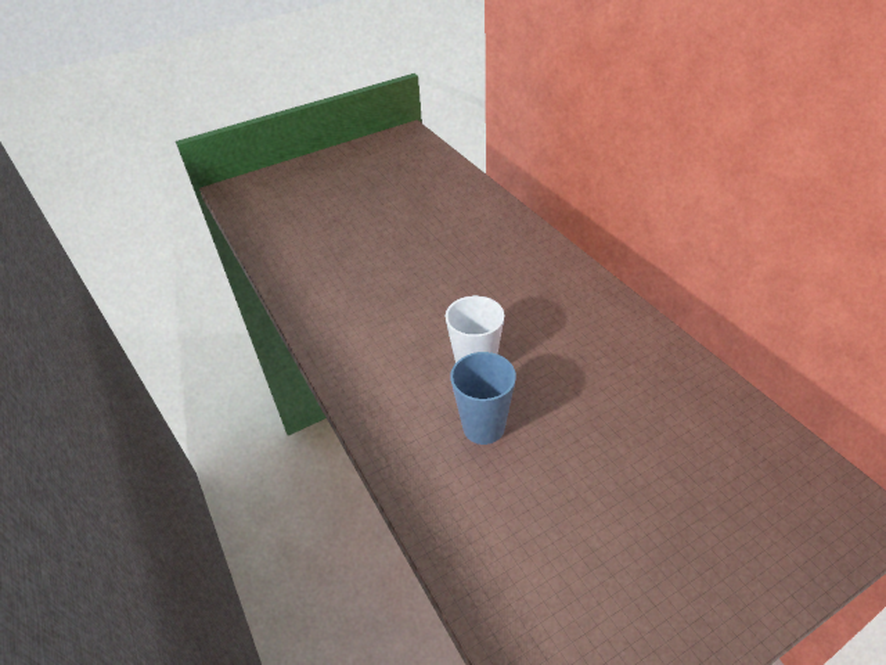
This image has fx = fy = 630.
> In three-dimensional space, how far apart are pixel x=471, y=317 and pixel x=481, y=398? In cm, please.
12.2
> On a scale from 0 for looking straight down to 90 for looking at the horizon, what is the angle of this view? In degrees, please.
46
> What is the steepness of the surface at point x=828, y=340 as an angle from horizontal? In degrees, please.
90
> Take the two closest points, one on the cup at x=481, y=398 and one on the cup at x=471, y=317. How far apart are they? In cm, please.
2.9
